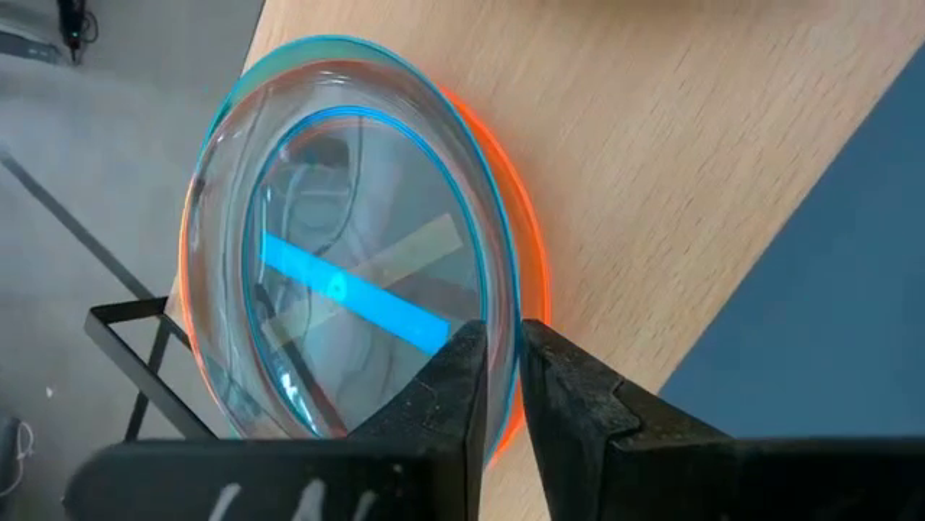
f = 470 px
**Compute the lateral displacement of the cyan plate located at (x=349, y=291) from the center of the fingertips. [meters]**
left by 0.053 meters

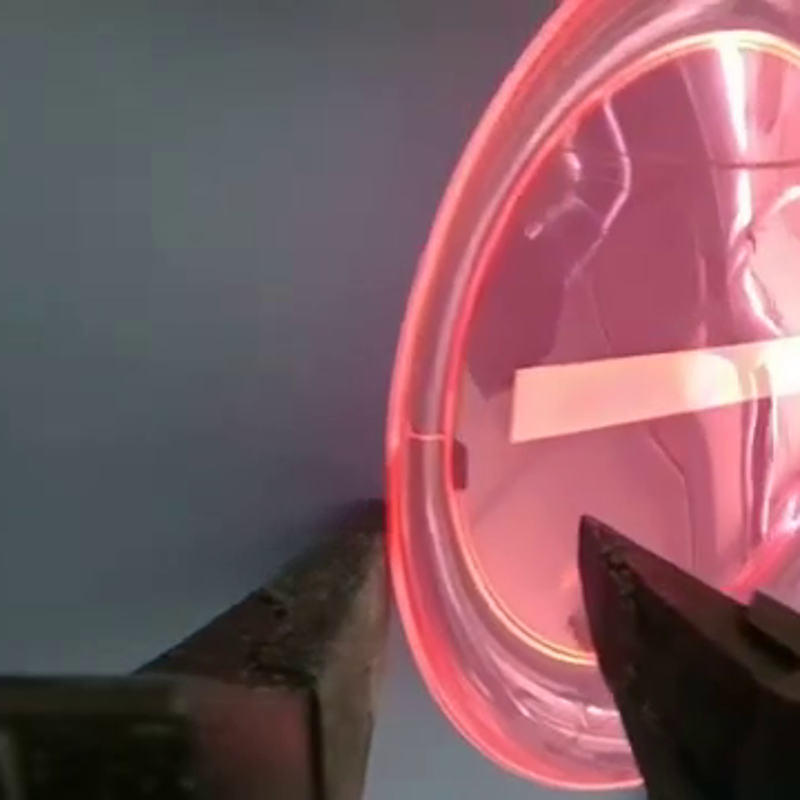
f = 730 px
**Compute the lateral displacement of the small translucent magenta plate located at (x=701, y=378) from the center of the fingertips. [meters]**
right by 0.044 meters

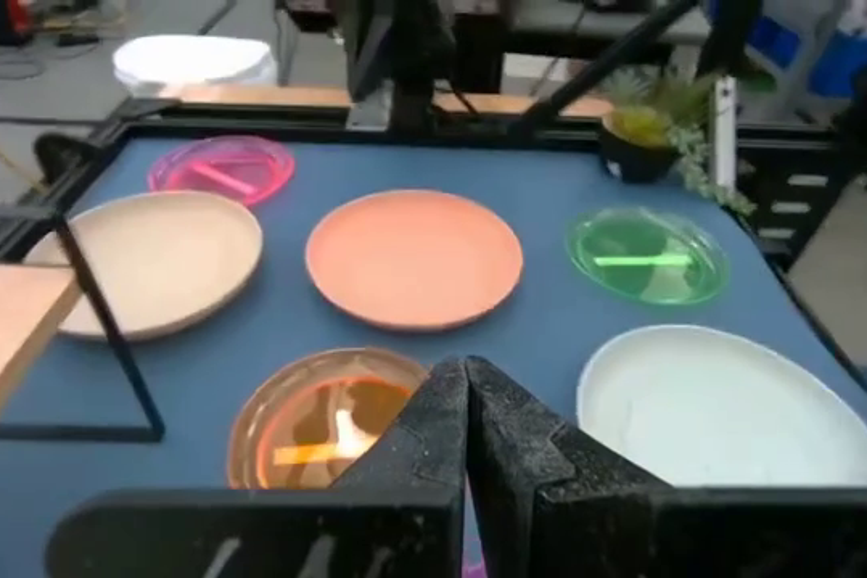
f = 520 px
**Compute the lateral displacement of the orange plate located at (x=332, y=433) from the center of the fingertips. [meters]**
left by 0.072 meters

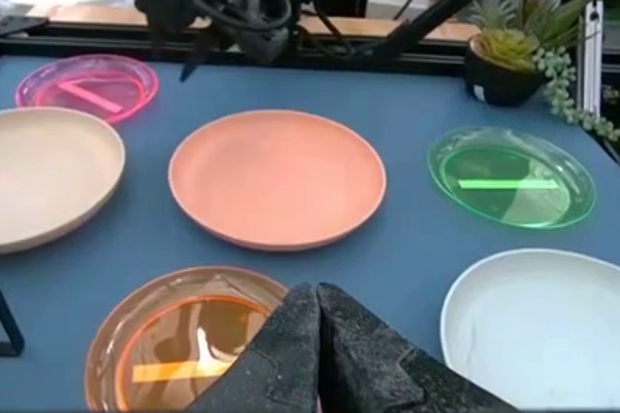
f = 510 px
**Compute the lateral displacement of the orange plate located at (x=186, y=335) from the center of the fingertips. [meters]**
left by 0.072 meters

